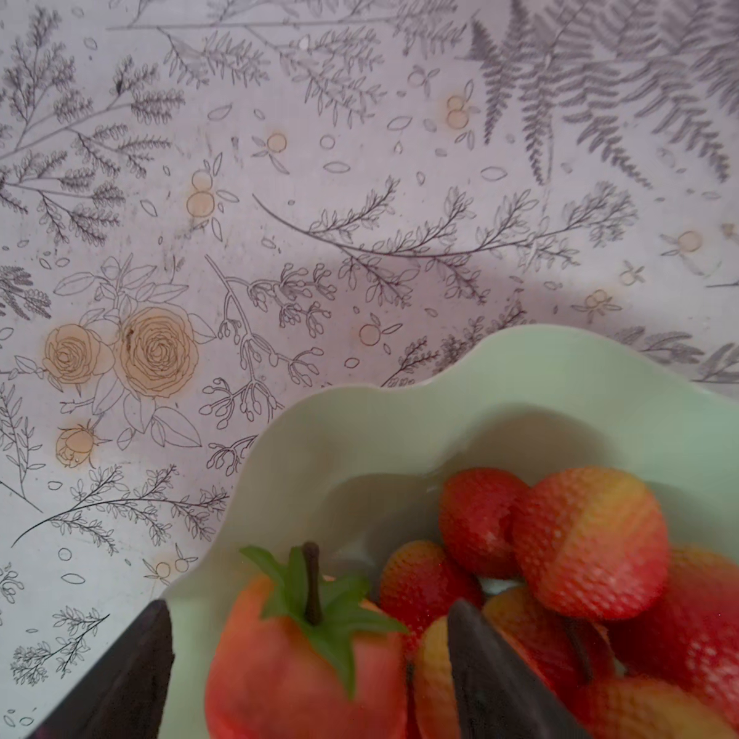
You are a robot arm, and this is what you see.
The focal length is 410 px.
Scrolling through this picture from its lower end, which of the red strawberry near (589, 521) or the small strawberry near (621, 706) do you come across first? The small strawberry.
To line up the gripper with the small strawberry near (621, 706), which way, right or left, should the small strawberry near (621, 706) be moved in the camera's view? Left.
